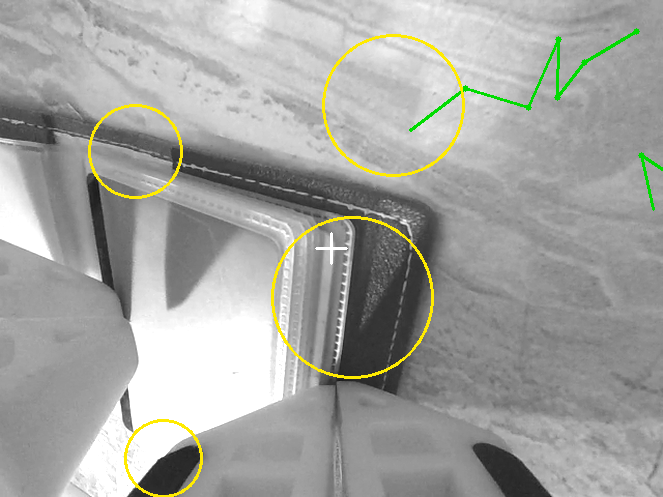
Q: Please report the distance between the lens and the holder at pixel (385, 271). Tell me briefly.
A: The camera is 7.7 cm from the holder at pixel (385, 271).
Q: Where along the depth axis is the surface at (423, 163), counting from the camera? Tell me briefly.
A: That's 6.9 cm.
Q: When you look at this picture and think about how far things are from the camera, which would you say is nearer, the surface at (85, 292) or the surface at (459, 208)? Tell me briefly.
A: The surface at (459, 208) is nearer.
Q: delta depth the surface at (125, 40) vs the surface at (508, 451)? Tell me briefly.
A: About 2.6 cm further away.
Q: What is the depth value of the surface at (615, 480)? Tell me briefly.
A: It's about 7.5 cm away.
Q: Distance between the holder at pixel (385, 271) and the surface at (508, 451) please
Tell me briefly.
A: I'd say 3.5 cm.
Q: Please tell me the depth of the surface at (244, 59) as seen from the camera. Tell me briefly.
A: The depth is 7.6 cm.
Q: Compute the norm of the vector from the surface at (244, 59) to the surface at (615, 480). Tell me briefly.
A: Roughly 10.5 cm in a straight line.
